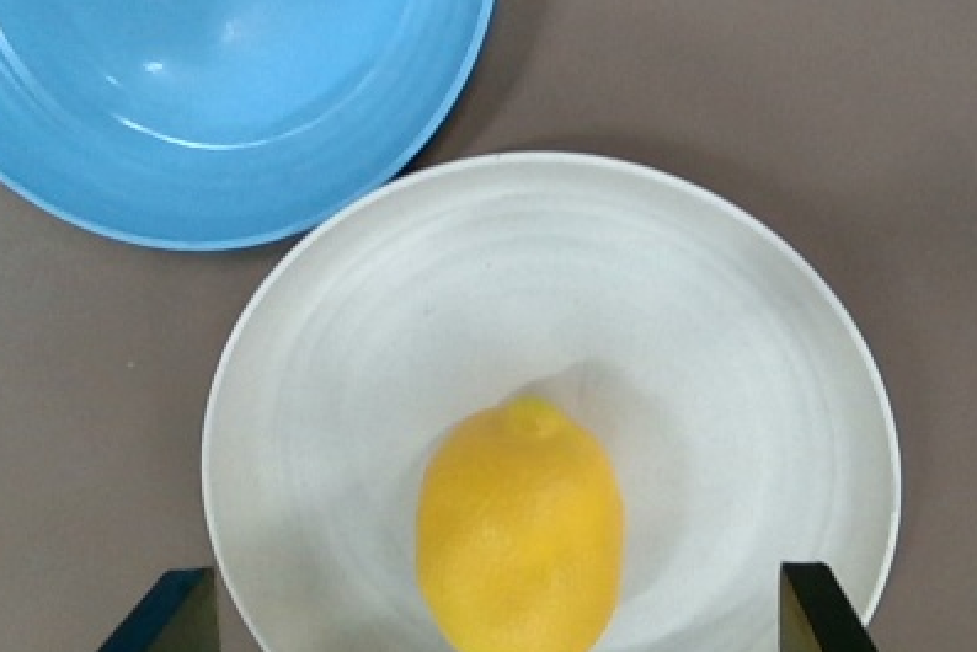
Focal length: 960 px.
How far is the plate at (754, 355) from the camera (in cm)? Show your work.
Physical span ≈ 21.9 cm
Edges: (203, 476), (899, 476)
Span in the image = 899 - 203 = 696 px
Distance = focal length × physical span / span in the image = 960 × 21.9 / 696 = 30.2 cm
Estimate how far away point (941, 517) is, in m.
0.323
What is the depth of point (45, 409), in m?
0.342
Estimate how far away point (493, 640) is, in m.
0.269
